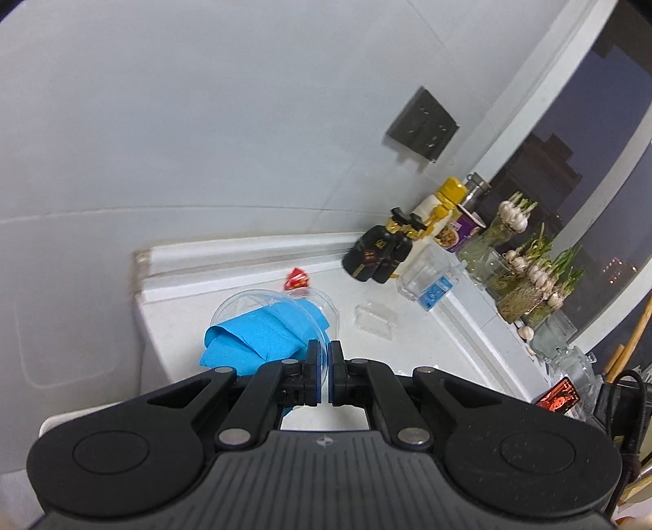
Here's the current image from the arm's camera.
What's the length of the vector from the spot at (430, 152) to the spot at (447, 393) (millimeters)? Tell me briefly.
Close to 479 millimeters.
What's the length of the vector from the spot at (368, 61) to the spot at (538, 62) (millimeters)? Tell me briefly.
Close to 597 millimeters.
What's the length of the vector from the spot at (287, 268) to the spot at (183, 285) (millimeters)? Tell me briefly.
Close to 178 millimeters.
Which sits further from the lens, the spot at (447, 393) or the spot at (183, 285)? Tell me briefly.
The spot at (183, 285), I'd say.
